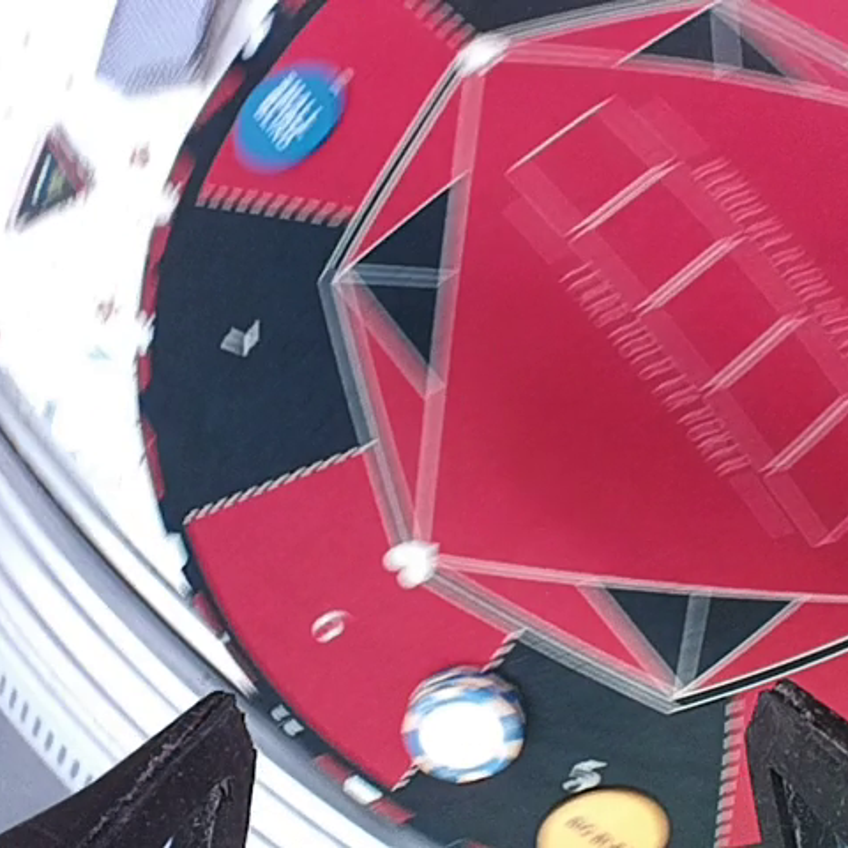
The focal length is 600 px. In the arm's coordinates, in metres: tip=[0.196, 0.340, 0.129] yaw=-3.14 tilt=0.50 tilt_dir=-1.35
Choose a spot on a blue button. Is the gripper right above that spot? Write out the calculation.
Blue button: pixel (295, 106)
Spot straight below the gripper: (537, 582)
Error right in the picture ≈ -0.096 m
Error up in the picture ≈ 0.195 m
Picture right, in the arm's axes = (cos(yaw), sin(yaw)) = (cos(-3.14), sin(-3.14)) = (-1.000, -0.002)
Picture up, in the arm's axes = (-sin(yaw), cos(yaw)) = (0.002, -1.000)
Move = error right × picture right + error up × picture up = -0.096 × (-1.000, -0.002) + 0.195 × (0.002, -1.000) = (0.096, -0.195) m
New position = tip + move = (0.196, 0.340) + (0.096, -0.195) = (0.292, 0.145) m
Length of the move = √(0.096² + (-0.195)²) = 0.217 m
Lined up (within 0.02 m)? 0.217 ≥ 0.02, so no
